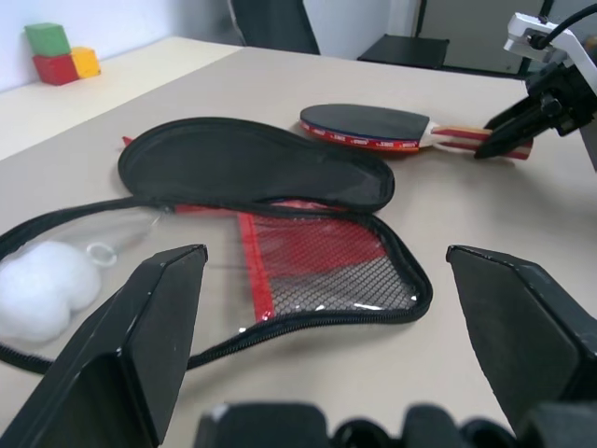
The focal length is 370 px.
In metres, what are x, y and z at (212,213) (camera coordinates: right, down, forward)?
(-0.070, -0.010, 0.299)

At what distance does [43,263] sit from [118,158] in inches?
7.50

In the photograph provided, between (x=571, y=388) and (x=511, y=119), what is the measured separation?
0.37 m

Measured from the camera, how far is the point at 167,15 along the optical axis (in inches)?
32.04

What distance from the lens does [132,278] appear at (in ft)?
0.24

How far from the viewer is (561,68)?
0.991ft

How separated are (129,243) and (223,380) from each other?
0.13m

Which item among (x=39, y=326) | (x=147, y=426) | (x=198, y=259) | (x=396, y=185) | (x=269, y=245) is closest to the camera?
(x=147, y=426)

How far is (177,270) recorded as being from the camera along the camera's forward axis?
0.08 meters

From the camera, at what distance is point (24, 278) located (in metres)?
0.20

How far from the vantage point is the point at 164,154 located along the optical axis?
0.37 m

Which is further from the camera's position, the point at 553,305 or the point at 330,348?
the point at 330,348

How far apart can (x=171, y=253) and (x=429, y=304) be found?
0.17 m

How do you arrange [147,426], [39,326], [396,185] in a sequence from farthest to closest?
1. [396,185]
2. [39,326]
3. [147,426]

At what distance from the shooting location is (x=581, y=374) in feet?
0.19

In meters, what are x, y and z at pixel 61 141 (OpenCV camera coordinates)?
(-0.261, -0.093, 0.399)

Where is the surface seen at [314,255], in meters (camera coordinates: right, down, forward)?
(0.011, 0.020, 0.256)

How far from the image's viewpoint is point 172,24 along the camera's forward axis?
83.2 cm

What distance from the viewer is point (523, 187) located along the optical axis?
1.126 ft

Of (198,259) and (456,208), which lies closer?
(198,259)

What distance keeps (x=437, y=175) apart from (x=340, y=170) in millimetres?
96

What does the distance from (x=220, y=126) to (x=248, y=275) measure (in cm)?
23.7

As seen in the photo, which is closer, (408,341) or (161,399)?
(161,399)
